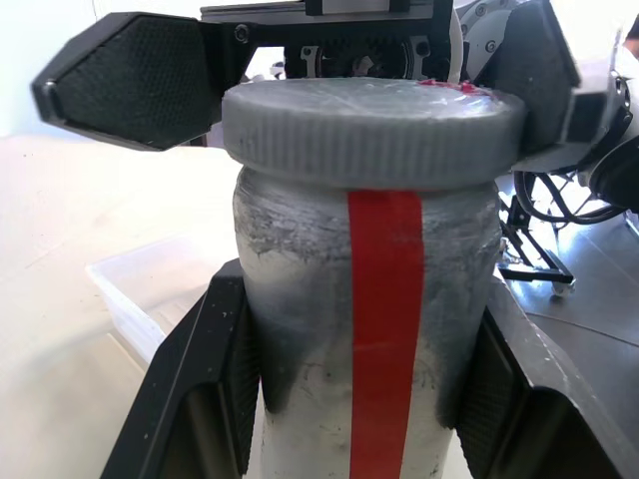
- the jar @ (x=363, y=330) depth from viewpoint (inches): 2.4
- estimated depth of the spot at pixel (x=397, y=441) (inches): 2.8
- the spot at pixel (x=39, y=319) z distance from camera (inches): 10.6
- estimated depth of the spot at pixel (x=466, y=413) (inches): 2.8
- distance the jar @ (x=363, y=330) to the spot at pixel (x=448, y=434) (inches): 1.4
